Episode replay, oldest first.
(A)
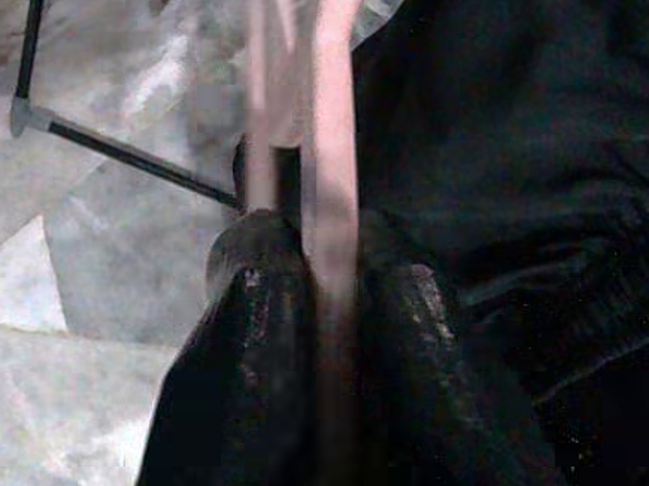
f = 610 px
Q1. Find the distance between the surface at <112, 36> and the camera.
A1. around 0.878m

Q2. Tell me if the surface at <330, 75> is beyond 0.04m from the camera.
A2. yes

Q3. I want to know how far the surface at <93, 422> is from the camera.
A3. around 0.699m

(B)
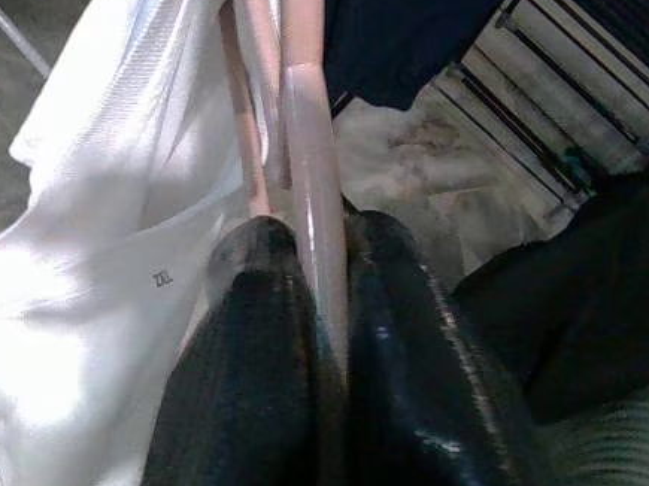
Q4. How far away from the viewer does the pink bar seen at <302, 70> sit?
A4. around 0.089m

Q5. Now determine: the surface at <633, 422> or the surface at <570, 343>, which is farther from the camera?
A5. the surface at <633, 422>

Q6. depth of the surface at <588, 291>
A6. around 0.540m

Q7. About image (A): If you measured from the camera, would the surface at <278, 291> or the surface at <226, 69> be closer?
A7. the surface at <278, 291>

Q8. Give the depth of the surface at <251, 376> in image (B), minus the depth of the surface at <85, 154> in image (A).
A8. -0.745m

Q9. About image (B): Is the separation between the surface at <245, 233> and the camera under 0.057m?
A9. no

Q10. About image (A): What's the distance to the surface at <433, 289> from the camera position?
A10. around 0.069m

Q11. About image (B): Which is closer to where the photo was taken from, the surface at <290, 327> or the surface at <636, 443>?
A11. the surface at <290, 327>

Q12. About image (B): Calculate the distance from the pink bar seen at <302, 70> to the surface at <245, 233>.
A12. around 0.026m

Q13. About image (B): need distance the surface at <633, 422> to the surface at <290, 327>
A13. around 0.789m

